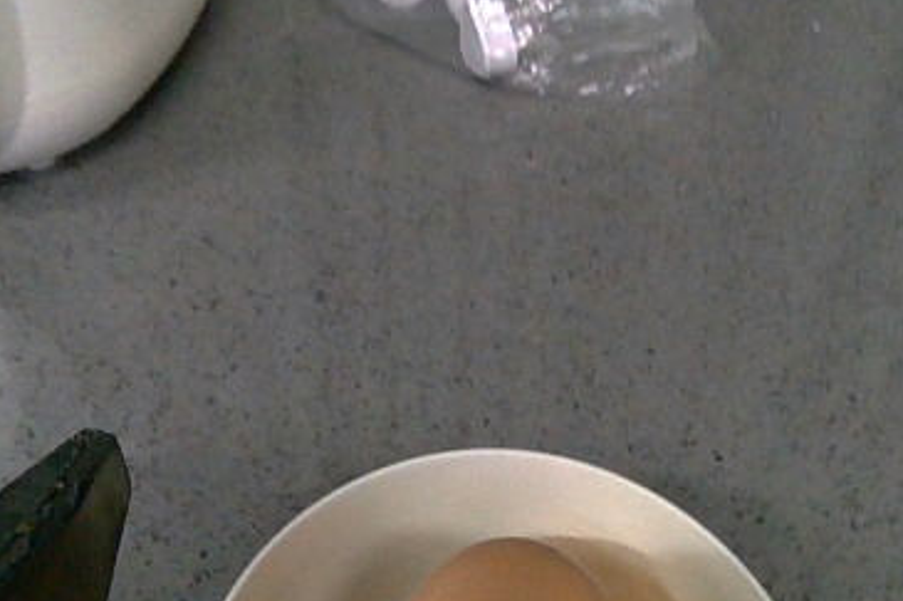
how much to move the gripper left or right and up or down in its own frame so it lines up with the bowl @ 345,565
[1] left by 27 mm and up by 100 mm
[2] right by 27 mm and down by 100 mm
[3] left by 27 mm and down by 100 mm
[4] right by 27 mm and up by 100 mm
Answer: 3
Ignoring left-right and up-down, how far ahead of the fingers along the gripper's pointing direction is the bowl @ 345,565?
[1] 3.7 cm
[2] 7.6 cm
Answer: 2
